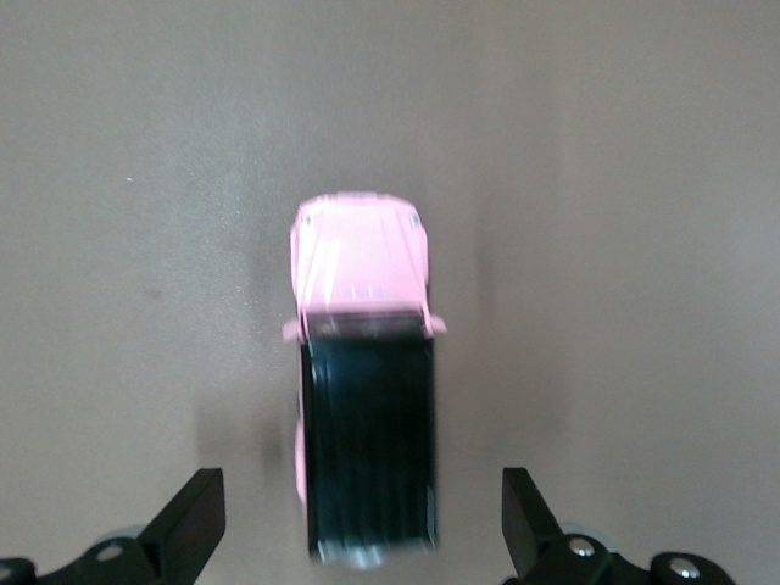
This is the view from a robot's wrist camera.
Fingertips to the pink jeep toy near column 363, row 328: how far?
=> 2.3 inches
